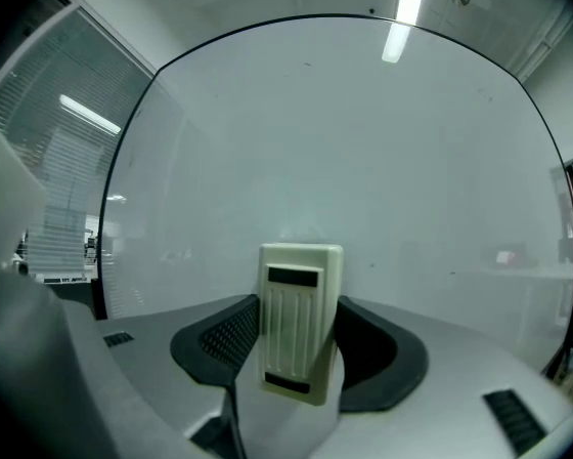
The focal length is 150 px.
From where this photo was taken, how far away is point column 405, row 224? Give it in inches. 4.1 in
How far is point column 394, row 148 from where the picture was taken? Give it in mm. 112 mm
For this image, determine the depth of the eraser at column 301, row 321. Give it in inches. 3.3 in
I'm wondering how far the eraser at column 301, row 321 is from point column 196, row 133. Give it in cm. 22.4 cm
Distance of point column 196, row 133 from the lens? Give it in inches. 6.3 in
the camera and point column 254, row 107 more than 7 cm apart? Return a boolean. True
